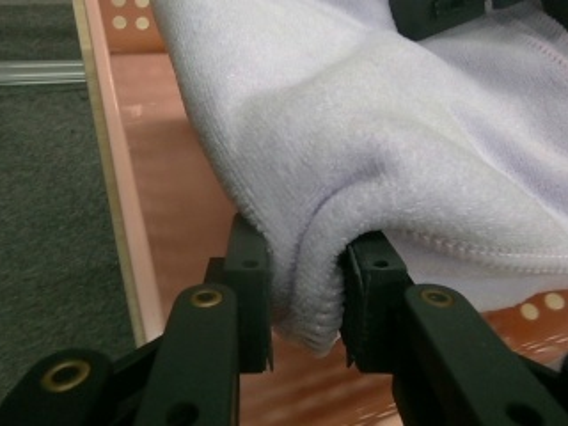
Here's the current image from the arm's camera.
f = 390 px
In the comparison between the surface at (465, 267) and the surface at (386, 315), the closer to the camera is the surface at (386, 315).
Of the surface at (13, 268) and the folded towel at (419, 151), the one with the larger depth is the surface at (13, 268).
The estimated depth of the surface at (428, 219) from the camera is 0.091 m.
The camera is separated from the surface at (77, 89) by 1.137 m.
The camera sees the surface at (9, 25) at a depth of 1.164 m.
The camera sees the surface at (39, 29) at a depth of 1.193 m.
